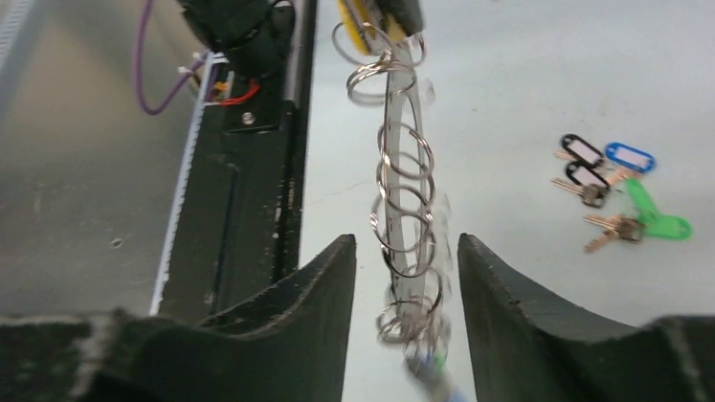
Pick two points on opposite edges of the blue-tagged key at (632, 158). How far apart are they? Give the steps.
Physical size ~ 5.0 cm
Edge pixels: (605, 147), (653, 166)
Apparent size = sqrt((653 - 605)**2 + (166 - 147)**2) = 52 px
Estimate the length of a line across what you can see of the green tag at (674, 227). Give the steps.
Physical size ~ 4.2 cm
Edge pixels: (645, 224), (691, 230)
Apparent size = sqrt((691 - 645)**2 + (230 - 224)**2) = 46 px
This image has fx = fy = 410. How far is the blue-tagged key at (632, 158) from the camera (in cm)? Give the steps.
Distance = focal length * physical size / apparent size = 410 * 5.0 / 52 = 39.4 cm
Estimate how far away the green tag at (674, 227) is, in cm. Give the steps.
Distance = focal length * physical size / apparent size = 410 * 4.2 / 46 = 37.4 cm
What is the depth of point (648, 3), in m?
0.495
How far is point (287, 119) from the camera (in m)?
0.493
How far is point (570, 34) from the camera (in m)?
0.492
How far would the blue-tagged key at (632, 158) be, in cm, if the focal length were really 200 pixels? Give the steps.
Distance = focal length * physical size / apparent size = 200 * 5.0 / 52 = 19.2 cm
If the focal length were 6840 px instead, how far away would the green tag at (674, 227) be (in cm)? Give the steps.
Distance = focal length * physical size / apparent size = 6840 * 4.2 / 46 = 624.5 cm
